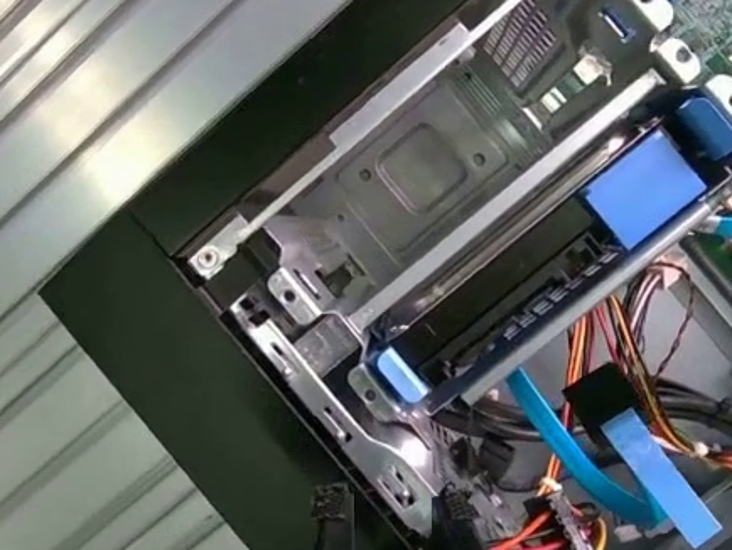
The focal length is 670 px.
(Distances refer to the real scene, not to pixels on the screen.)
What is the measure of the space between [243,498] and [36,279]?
24.1 centimetres

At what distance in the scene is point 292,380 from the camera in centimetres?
18.0

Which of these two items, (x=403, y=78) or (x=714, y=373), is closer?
(x=403, y=78)

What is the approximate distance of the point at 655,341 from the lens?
0.333 metres

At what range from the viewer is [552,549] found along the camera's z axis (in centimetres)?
17.7

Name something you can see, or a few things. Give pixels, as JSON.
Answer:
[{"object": "blue data cable", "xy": [560, 442]}]

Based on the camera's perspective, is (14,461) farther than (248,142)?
Yes

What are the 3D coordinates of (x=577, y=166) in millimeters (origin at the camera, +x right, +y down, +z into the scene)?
(59, -31, 189)

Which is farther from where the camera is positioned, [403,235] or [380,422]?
[403,235]

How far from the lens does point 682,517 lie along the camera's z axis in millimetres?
147

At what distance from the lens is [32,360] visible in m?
0.363

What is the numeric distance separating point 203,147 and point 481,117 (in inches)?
7.72

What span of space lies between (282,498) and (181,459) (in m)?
0.029

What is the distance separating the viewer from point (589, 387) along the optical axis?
151 mm

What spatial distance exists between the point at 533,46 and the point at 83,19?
237 millimetres

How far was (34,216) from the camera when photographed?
1.169 ft

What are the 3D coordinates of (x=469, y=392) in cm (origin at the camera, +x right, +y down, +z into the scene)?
(3.0, 3.4, 19.9)

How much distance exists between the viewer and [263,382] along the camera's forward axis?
17.6 centimetres
